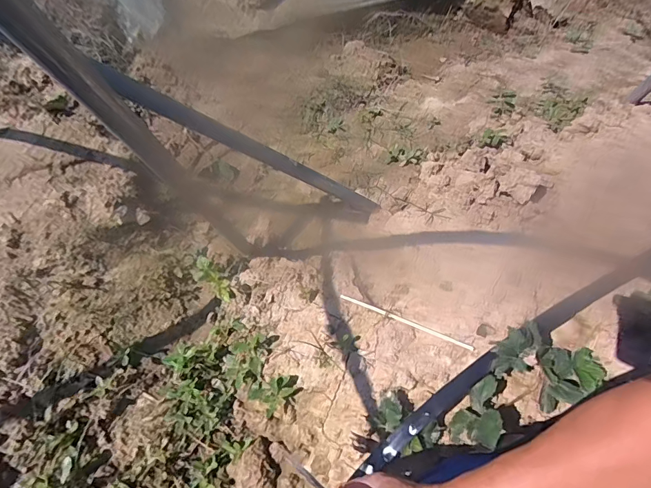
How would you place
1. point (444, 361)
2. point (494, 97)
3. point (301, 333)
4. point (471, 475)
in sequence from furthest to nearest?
point (494, 97) > point (301, 333) > point (444, 361) > point (471, 475)

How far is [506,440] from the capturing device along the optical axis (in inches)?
18.51

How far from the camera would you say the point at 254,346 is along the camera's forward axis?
689 millimetres

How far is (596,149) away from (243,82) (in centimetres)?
82.7

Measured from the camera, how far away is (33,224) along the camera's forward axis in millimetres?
758

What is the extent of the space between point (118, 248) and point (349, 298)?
0.446 m

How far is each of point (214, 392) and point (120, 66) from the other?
82.4 cm

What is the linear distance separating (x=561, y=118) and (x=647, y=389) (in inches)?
26.77

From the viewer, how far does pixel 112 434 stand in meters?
0.625

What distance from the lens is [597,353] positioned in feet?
1.873

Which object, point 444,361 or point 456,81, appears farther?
point 456,81

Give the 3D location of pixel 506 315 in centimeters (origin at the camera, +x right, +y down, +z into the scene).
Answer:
(28.3, 11.1, 60.0)

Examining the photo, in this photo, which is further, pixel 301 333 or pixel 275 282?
pixel 275 282

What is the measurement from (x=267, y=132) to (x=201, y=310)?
448 mm

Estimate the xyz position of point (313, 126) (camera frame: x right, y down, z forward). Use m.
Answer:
(-0.025, -0.278, 0.952)

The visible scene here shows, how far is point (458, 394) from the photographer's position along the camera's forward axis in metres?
0.554

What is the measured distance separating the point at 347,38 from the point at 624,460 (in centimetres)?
119.3

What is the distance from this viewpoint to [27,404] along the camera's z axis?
0.624 meters

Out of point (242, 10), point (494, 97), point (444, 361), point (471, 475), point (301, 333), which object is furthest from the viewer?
point (242, 10)

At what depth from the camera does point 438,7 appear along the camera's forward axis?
3.939 feet

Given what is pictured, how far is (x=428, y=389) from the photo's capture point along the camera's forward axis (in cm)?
58.5

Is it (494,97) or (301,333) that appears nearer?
(301,333)

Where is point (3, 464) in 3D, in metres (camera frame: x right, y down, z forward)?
(-0.428, 0.296, 0.578)
